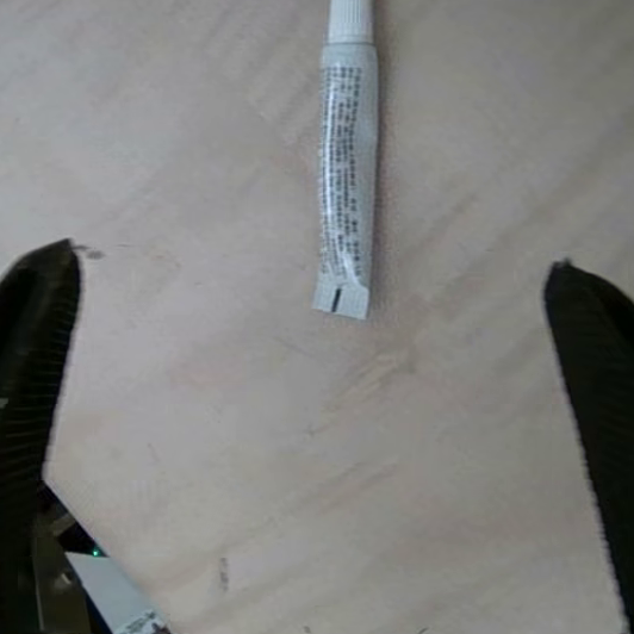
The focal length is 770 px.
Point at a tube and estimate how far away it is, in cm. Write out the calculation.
Location: (349, 149)
Opposite edges: (320, 151), (378, 153)
Apparent size = √((378 - 320)² + (153 - 151)²) = 58 px
Actual size ≈ 1.4 cm
Depth = focal length × actual size / apparent size = 770 × 1.4 / 58 = 18.6 cm
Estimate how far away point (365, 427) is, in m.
0.194
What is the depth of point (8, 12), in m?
0.201
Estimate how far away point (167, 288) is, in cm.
19.8
